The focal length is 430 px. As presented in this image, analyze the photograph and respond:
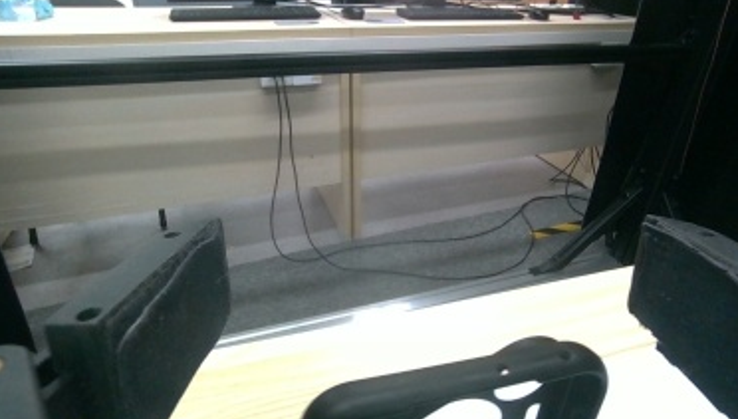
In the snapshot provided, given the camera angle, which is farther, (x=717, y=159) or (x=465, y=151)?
(x=465, y=151)

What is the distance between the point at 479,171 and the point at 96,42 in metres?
1.606

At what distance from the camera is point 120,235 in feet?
5.421

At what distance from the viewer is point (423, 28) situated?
48.59 inches

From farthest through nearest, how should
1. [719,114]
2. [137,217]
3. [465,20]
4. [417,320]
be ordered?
[137,217]
[465,20]
[719,114]
[417,320]

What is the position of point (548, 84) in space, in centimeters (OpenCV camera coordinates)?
(65.5, -45.5, 153.5)

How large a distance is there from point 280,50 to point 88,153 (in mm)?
677

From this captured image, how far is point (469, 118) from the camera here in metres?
1.507

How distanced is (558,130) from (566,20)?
40.4cm

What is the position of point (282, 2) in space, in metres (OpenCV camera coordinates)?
(-0.292, -0.701, 1.463)

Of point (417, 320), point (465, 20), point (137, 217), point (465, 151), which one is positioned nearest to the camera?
point (417, 320)

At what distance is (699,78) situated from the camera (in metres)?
1.108

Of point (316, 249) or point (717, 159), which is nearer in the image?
point (717, 159)

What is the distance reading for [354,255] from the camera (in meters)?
1.552

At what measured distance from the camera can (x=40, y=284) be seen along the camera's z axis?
142.9cm

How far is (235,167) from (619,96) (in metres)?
1.130

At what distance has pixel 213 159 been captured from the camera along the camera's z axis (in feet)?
4.217

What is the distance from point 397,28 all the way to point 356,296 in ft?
2.687

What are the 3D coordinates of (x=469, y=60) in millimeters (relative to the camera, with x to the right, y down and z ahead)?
(222, -328, 937)

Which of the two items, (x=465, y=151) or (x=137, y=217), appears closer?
(x=465, y=151)

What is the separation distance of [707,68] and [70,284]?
78.49 inches

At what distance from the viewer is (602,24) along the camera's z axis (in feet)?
4.626

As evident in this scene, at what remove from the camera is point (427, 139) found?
4.928ft
